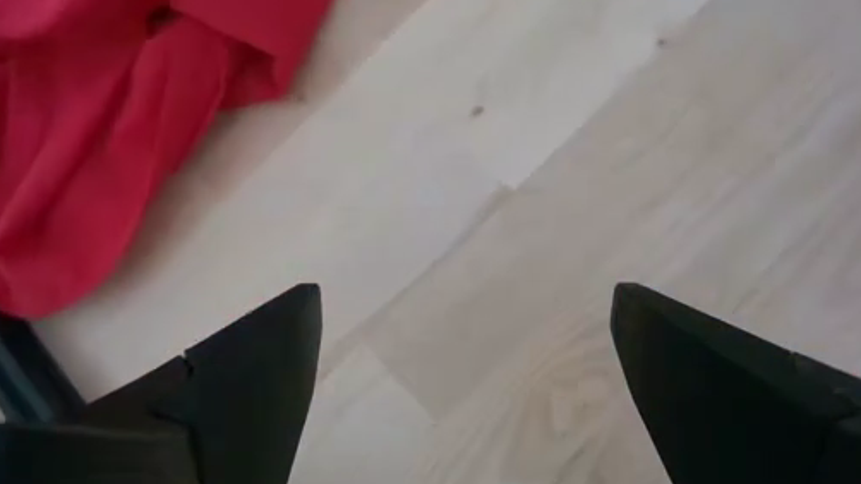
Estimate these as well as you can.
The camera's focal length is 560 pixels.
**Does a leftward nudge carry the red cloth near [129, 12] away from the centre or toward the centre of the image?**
away from the centre

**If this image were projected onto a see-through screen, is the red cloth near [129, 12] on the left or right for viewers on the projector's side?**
left

